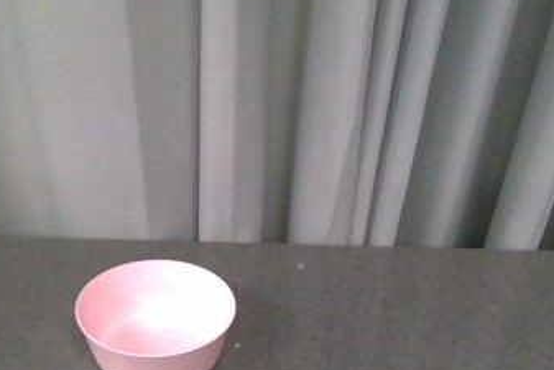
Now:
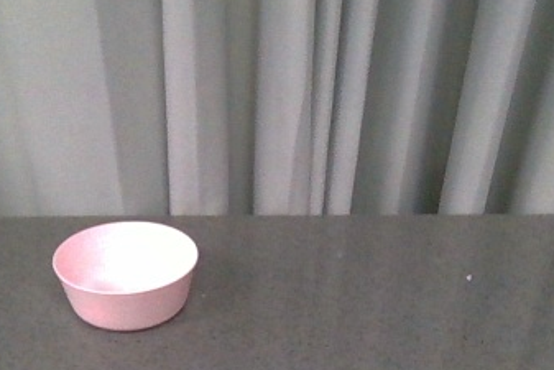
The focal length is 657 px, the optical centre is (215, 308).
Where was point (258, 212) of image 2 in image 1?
[295, 241]
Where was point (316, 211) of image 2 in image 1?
[358, 240]
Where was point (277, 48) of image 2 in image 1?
[327, 67]
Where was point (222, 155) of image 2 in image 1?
[258, 177]
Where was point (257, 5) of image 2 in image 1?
[306, 18]
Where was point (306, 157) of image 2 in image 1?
[351, 183]
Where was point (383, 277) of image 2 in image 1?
[434, 326]
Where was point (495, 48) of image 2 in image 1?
out of view
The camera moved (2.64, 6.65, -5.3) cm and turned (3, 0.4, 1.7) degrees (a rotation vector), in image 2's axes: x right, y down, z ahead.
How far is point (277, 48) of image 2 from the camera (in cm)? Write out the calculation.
Same point in image 1: (327, 67)
Lens distortion: small
With the camera's turn undone = (327, 67) rotated by (-3, -0.4, -1.7) degrees = (314, 103)
Disparity in y = 103 - 48 = 55 px
Pixels from centre = 103 - 308 = -205 px
Depth = (focal length × move down - pixels from centre × move ahead) / disparity = (657 × 6.65 - (-205) × (-5.3)) / 55 = (4369.05 - 1086.5) / 55 = 3282.55 / 55 = 59.7 cm
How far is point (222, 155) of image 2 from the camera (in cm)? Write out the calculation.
Same point in image 1: (258, 177)
Lens distortion: small
With the camera's turn undone = (258, 177) rotated by (-3, -0.4, -1.7) degrees = (250, 211)
Disparity in y = 211 - 155 = 56 px
Pixels from centre = 211 - 308 = -97 px
Depth = (focal length × move down - pixels from centre × move ahead) / disparity = (657 × 6.65 - (-97) × (-5.3)) / 56 = (4369.05 - 514.1) / 56 = 3854.95 / 56 = 68.8 cm
